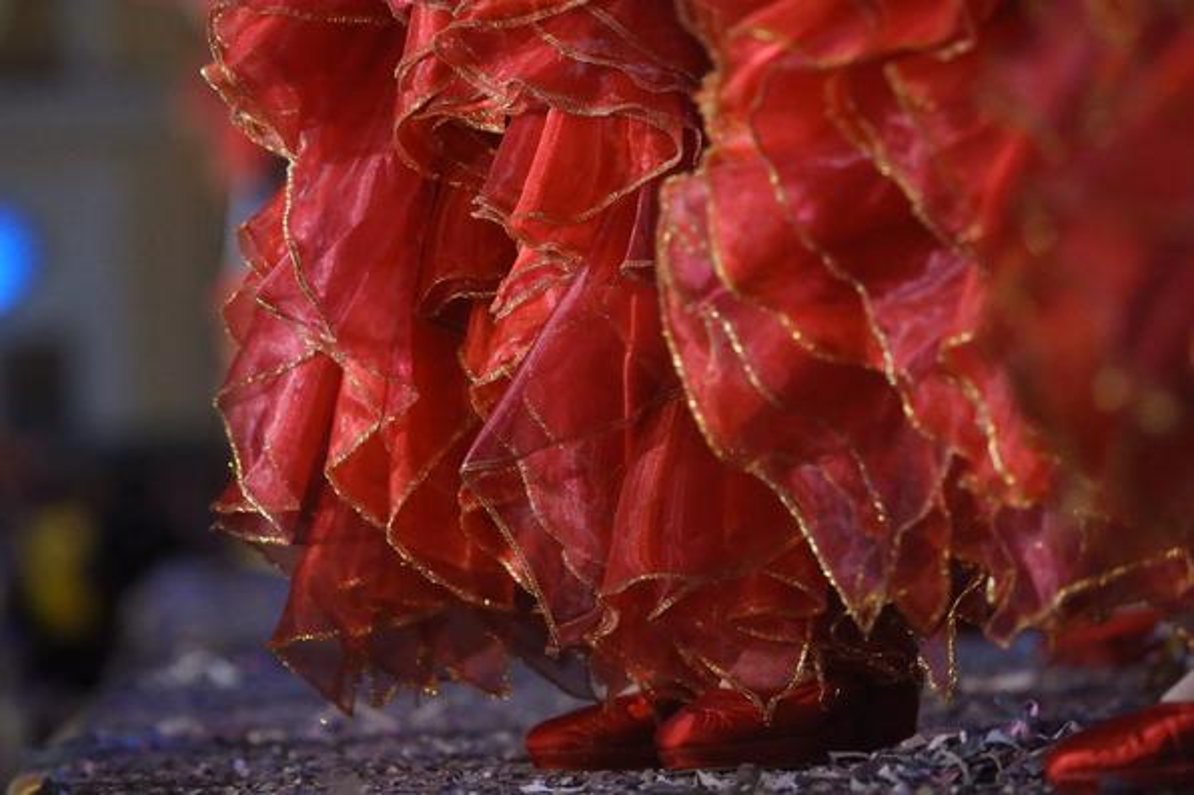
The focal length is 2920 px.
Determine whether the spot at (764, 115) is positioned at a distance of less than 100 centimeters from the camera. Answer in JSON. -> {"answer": false}
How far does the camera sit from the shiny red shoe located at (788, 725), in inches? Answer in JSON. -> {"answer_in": 99.2}
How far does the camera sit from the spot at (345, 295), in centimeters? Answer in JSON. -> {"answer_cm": 256.5}
